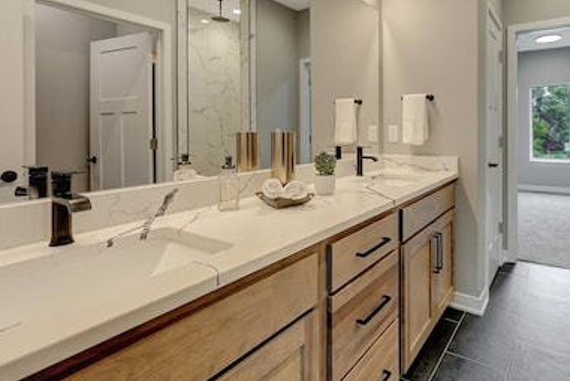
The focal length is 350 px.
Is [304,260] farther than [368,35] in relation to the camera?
No

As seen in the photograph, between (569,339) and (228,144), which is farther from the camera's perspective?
(569,339)

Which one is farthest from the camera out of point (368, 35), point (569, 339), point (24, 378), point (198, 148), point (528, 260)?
point (528, 260)

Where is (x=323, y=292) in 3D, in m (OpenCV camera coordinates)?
(0.13, 0.29, 1.05)

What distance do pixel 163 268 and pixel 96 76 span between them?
0.58 m

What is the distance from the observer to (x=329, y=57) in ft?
6.37

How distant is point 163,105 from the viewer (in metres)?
1.27

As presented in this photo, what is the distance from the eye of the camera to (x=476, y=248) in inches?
80.3

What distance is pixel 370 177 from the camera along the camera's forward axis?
211cm

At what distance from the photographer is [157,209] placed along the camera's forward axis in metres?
1.26

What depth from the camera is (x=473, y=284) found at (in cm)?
208

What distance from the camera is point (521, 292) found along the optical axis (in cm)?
228

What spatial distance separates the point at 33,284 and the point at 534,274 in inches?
119

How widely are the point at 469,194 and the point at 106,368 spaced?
200 cm

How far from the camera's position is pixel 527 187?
5.83 metres

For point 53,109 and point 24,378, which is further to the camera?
point 53,109

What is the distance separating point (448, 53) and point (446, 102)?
1.02 feet

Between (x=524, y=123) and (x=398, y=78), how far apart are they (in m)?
5.03

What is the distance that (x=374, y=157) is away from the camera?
7.26 feet

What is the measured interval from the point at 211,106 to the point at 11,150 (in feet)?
1.97

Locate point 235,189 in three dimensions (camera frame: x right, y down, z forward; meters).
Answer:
(-0.16, -0.02, 1.36)

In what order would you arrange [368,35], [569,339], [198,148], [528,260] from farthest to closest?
1. [528,260]
2. [368,35]
3. [569,339]
4. [198,148]

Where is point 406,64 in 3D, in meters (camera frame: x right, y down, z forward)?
(0.83, -0.85, 2.17)
